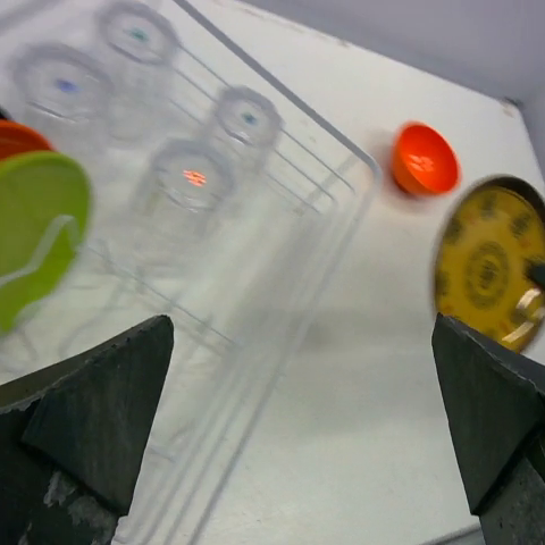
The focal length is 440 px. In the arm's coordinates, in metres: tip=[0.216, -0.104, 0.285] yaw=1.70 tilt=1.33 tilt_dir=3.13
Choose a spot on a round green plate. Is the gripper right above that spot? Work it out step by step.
Round green plate: at (22, 210)
Where the gripper would land: (142, 433)
Offset right in the image ≈ -0.114 m
Offset up in the image ≈ 0.119 m
Image right, in the arm's axes = (cos(yaw), sin(yaw)) = (cos(1.70), sin(1.70)) = (-0.129, 0.992)
Image up, in the arm's axes = (-sin(yaw), cos(yaw)) = (-0.992, -0.129)
Move = offset right * image right + offset up * image up = -0.114 * (-0.129, 0.992) + 0.119 * (-0.992, -0.129) = (-0.103, -0.128) m
Target = tip + move = (0.216, -0.104) + (-0.103, -0.128) = (0.113, -0.232) m
Distance to move = sqrt((-0.103)^2 + (-0.128)^2) = 0.164 m
Lined up (within 0.02 m)? 0.164 >= 0.02, so no
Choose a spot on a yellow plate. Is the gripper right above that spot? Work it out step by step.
Yellow plate: at (499, 232)
Where the gripper would land: (142, 433)
Offset right in the image ≈ 0.200 m
Offset up in the image ≈ 0.137 m
Image right, in the arm's axes = (cos(yaw), sin(yaw)) = (cos(1.70), sin(1.70)) = (-0.129, 0.992)
Image up, in the arm's axes = (-sin(yaw), cos(yaw)) = (-0.992, -0.129)
Move = offset right * image right + offset up * image up = 0.200 * (-0.129, 0.992) + 0.137 * (-0.992, -0.129) = (-0.162, 0.181) m
Target = tip + move = (0.216, -0.104) + (-0.162, 0.181) = (0.054, 0.077) m
Distance to move = sqrt((-0.162)^2 + 0.181^2) = 0.243 m
Lined up (within 0.02 m)? 0.243 >= 0.02, so no
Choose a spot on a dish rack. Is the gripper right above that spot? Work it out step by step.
Dish rack: at (241, 307)
Where the gripper would land: (142, 433)
Offset right in the image ≈ 0.074 m
Offset up in the image ≈ 0.126 m
Image right, in the arm's axes = (cos(yaw), sin(yaw)) = (cos(1.70), sin(1.70)) = (-0.129, 0.992)
Image up, in the arm's axes = (-sin(yaw), cos(yaw)) = (-0.992, -0.129)
Move = offset right * image right + offset up * image up = 0.074 * (-0.129, 0.992) + 0.126 * (-0.992, -0.129) = (-0.135, 0.057) m
Target = tip + move = (0.216, -0.104) + (-0.135, 0.057) = (0.081, -0.047) m
Distance to move = sqrt((-0.135)^2 + 0.057^2) = 0.147 m
Lined up (within 0.02 m)? 0.147 >= 0.02, so no
